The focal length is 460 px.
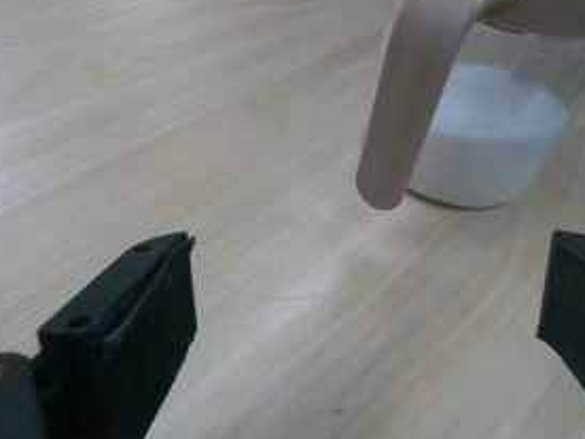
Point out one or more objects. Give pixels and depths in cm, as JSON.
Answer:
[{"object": "pitcher", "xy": [492, 96], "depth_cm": 14.4}]

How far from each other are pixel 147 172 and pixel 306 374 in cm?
10.3

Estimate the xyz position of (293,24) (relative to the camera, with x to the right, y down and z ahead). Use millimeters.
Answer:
(1, -114, 271)

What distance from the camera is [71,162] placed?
190 millimetres

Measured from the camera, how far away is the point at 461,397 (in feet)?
0.441

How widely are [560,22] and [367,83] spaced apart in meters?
0.124

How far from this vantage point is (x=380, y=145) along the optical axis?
0.135 m

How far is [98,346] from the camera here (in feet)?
0.214

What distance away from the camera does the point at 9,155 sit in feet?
0.628

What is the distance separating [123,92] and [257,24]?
9.2cm

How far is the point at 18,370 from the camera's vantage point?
66 mm

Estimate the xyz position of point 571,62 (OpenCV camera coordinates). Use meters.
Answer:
(0.084, -0.048, 0.132)

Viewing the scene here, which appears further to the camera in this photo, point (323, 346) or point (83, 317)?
point (323, 346)

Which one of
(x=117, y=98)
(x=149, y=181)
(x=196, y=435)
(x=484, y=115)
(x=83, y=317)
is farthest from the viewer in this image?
(x=117, y=98)

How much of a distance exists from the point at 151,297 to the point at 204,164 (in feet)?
0.395

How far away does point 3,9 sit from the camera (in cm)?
26.1

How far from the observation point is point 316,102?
0.734ft

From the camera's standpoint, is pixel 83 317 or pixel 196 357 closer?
pixel 83 317
